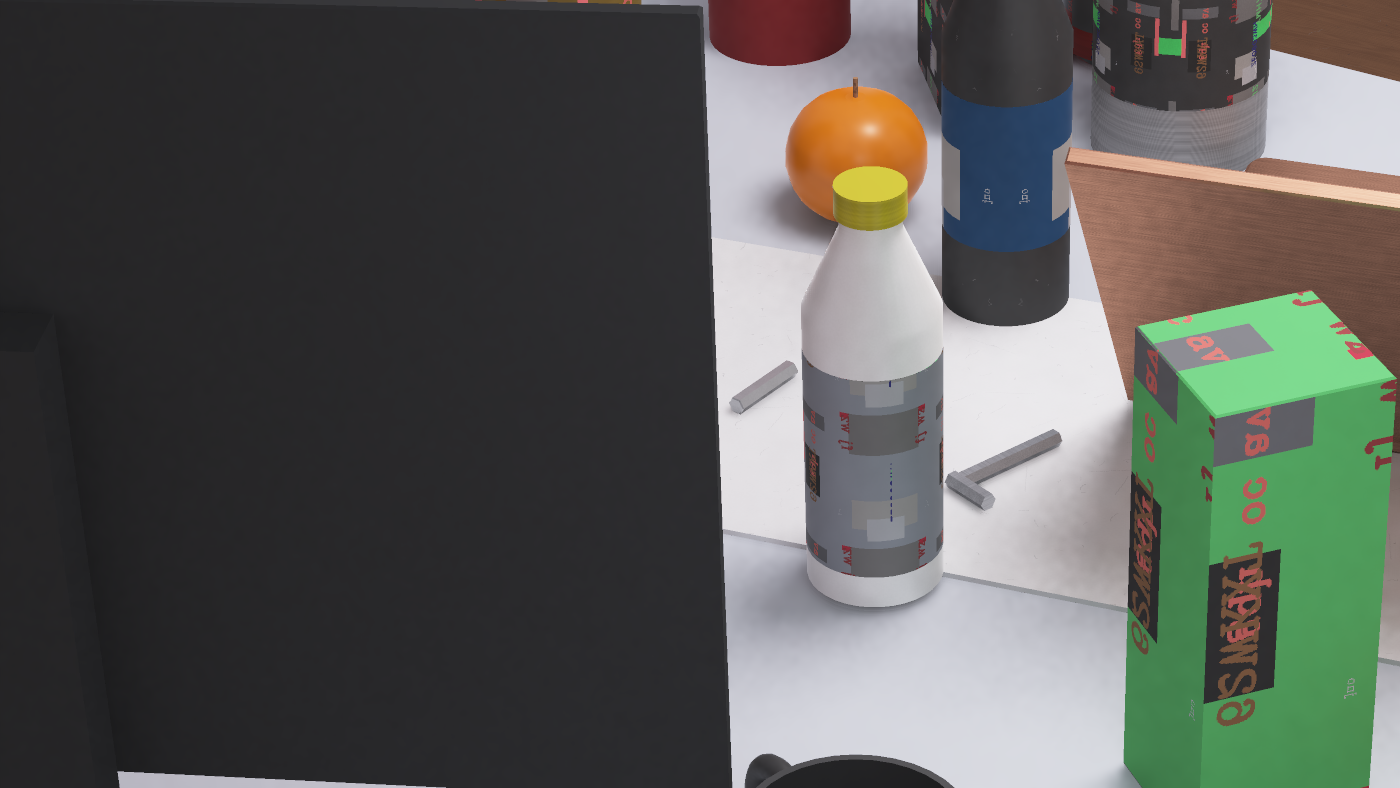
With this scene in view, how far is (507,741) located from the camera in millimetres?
1395

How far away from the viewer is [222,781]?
1561mm

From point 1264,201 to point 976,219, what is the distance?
26.6 cm

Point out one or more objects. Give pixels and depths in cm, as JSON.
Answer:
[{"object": "box", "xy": [1256, 548], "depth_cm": 142.6}]

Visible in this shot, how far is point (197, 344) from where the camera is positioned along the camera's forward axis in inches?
52.09

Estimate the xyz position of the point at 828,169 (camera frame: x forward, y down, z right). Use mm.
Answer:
(1891, -108, 62)

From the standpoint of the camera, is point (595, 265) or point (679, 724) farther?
point (679, 724)

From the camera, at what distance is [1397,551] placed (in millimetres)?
1666

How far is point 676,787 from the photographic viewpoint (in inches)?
54.98

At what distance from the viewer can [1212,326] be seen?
4.732 ft

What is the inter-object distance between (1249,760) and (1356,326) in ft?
0.787

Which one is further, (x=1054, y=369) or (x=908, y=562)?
(x=1054, y=369)

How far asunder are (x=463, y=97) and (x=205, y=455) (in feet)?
0.565

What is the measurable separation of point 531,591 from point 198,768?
152mm

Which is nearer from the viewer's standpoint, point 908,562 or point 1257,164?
point 908,562

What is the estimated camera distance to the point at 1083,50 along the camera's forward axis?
2057mm

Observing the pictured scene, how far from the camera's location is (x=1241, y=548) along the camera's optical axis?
1.424 metres

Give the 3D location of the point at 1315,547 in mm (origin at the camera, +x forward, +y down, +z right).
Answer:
(1435, 56, 225)
